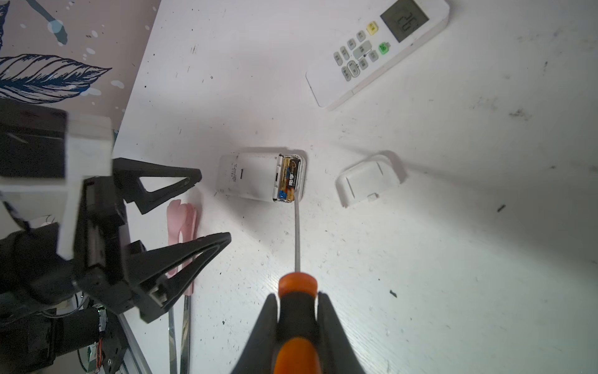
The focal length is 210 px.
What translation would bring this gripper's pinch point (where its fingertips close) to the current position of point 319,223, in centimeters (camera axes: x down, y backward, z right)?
(-1.2, -12.6, 2.3)

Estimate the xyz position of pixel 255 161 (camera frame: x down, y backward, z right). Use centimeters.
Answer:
(-2.5, -25.6, -5.2)

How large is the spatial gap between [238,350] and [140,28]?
2.412 ft

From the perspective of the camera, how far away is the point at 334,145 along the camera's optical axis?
0.22 metres

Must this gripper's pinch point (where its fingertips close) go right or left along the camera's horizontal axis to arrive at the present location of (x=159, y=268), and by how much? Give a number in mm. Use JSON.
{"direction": "left", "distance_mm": 100}

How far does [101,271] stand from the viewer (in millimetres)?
147

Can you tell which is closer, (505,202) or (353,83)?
(505,202)

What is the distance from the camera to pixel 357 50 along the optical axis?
0.683 feet

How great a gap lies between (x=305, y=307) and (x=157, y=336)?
15.30 inches

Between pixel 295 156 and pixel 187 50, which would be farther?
pixel 187 50

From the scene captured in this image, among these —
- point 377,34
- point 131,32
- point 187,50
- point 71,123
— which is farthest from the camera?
point 131,32

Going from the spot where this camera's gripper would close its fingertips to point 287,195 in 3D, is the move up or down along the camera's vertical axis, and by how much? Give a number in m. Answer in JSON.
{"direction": "up", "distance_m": 0.039}

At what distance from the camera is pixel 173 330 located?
31.3 centimetres

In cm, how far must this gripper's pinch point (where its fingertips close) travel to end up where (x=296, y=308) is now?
1.5

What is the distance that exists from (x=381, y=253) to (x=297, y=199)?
96 millimetres

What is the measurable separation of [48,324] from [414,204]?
0.58 m

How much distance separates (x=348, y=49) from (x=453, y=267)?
20.7 centimetres

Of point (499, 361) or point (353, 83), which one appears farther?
point (353, 83)

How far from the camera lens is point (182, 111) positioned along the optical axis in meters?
0.39

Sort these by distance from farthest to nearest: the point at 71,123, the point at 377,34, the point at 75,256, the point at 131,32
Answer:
the point at 131,32
the point at 377,34
the point at 75,256
the point at 71,123

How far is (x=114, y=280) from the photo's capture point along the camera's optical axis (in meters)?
0.15

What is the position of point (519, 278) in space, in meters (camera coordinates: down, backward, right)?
(0.059, -0.140, 0.148)

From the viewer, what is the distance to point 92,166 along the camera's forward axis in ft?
0.42

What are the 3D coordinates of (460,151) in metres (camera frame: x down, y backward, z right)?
(-0.024, -0.167, 0.130)

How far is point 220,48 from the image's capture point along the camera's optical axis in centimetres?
35.8

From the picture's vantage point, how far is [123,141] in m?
0.51

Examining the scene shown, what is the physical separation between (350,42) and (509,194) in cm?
18.3
